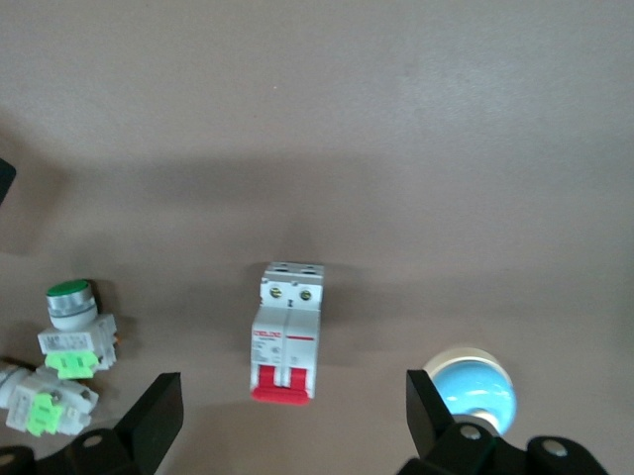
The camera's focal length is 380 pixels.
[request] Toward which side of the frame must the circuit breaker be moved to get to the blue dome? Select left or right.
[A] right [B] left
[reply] A
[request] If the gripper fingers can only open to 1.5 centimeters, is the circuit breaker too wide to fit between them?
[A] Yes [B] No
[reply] A
